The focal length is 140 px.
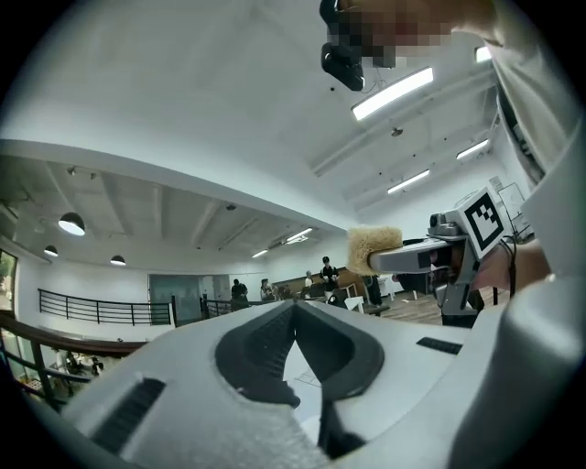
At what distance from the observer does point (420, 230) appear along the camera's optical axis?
3.590 m

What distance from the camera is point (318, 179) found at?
3.032 metres

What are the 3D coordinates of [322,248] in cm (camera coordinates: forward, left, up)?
(557.0, -122.2, -65.1)

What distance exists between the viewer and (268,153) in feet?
6.309

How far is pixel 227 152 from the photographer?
4.329ft

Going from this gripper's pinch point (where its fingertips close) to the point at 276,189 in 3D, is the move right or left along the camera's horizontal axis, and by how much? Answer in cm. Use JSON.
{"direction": "left", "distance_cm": 22.4}

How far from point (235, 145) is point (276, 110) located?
3.412ft

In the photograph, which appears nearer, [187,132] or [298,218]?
[187,132]

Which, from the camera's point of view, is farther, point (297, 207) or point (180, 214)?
point (180, 214)

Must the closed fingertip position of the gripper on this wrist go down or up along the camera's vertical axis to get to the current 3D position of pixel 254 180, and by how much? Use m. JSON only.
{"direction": "up", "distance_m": 0.640}

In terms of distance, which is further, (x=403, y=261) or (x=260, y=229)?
(x=260, y=229)

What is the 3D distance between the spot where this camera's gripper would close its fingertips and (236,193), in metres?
1.375

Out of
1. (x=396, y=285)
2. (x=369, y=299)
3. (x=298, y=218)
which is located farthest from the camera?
(x=396, y=285)

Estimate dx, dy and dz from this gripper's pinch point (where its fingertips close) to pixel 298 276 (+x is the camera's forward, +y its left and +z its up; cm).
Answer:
(570.6, -21.3, -182.1)

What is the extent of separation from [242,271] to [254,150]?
535.3cm

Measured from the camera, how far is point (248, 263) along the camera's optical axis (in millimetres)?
6107

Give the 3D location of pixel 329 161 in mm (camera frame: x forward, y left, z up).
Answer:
(2695, -767, 1509)

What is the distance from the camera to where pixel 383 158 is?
2906mm

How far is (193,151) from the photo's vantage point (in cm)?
101.0

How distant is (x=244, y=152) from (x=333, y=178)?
101.13 inches

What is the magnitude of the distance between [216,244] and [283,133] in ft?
17.932

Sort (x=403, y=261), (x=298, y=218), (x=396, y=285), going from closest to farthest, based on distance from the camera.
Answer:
(x=403, y=261)
(x=298, y=218)
(x=396, y=285)

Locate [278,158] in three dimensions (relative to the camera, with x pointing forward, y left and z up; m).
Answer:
(2.094, 0.230, 1.224)

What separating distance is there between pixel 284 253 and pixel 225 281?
9.873 ft

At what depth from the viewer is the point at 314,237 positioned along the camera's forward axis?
5.796m

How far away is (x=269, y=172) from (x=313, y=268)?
4573 mm

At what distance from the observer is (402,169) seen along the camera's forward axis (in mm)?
3267
